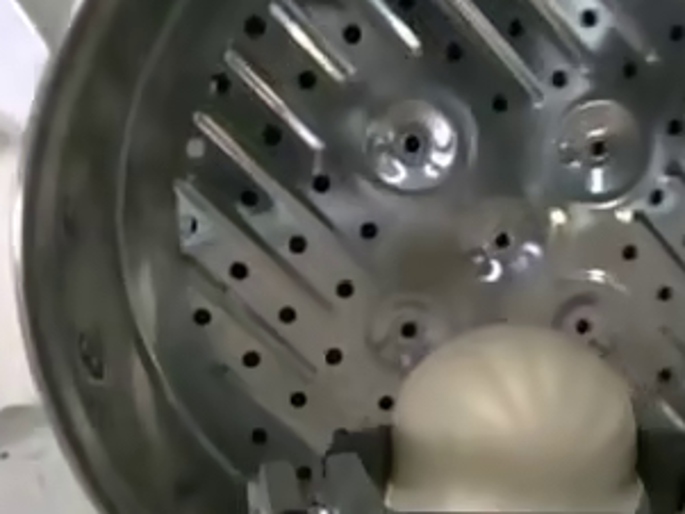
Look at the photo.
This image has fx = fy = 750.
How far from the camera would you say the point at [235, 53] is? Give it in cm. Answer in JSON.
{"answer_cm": 26.2}
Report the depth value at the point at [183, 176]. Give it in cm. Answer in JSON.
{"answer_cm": 27.0}
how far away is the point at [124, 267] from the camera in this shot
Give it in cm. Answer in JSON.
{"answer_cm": 25.5}
